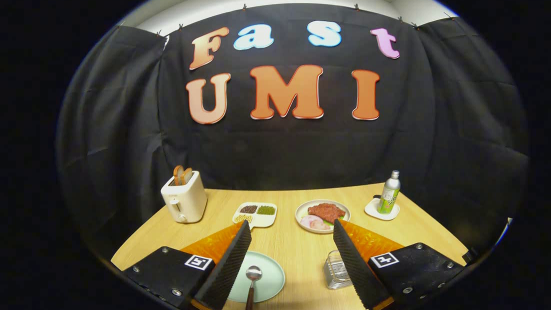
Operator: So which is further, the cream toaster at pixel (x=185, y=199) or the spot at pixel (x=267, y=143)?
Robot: The more distant is the spot at pixel (x=267, y=143).
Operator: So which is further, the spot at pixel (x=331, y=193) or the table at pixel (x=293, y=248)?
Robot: The more distant is the spot at pixel (x=331, y=193).
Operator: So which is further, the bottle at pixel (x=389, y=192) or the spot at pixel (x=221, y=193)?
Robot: The more distant is the spot at pixel (x=221, y=193).
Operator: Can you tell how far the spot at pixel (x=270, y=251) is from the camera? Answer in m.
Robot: 0.387 meters, roughly.
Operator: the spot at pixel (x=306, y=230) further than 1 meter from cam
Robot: No.
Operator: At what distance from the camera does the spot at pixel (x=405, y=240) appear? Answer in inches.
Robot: The depth is 12.0 inches.
